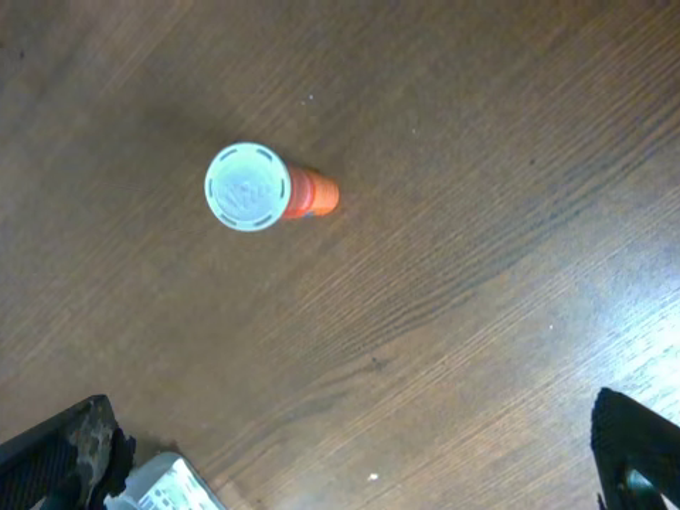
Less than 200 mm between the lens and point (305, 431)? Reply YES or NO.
NO.
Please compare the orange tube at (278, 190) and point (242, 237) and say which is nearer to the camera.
The orange tube at (278, 190) is in front.
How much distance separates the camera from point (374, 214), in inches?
The depth is 12.2 in.
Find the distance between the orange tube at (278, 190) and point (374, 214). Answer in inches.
approx 5.5 in
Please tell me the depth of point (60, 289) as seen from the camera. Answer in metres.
0.358 m.
